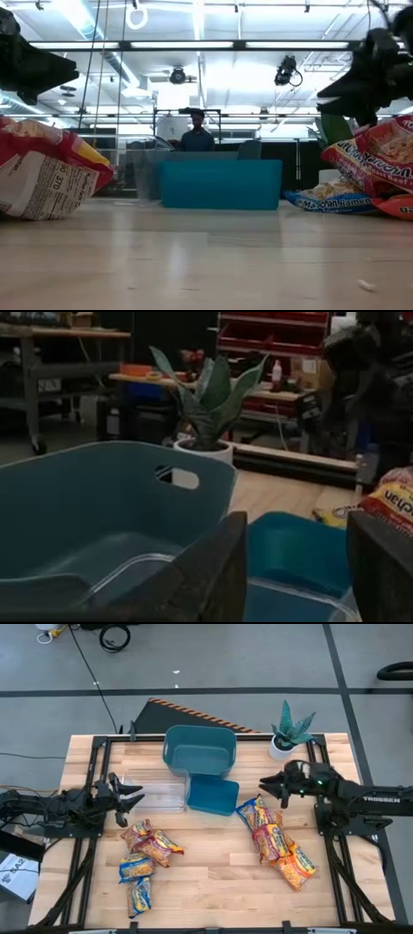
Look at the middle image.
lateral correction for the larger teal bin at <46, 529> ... Left
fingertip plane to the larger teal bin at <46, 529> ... 0.277m
